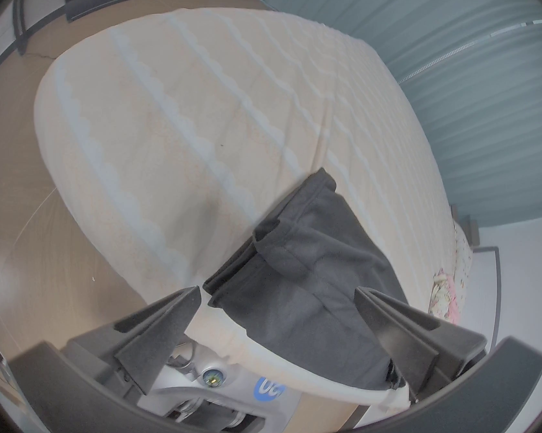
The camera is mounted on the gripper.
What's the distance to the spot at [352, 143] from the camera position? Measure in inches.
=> roughly 9.7 in
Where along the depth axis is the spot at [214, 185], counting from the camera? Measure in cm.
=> roughly 13.3 cm
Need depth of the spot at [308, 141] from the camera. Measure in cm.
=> roughly 19.6 cm
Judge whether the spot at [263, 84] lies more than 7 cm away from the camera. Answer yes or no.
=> yes
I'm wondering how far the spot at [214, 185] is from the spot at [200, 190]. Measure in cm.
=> roughly 1.2 cm
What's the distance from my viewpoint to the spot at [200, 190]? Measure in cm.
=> roughly 12.7 cm
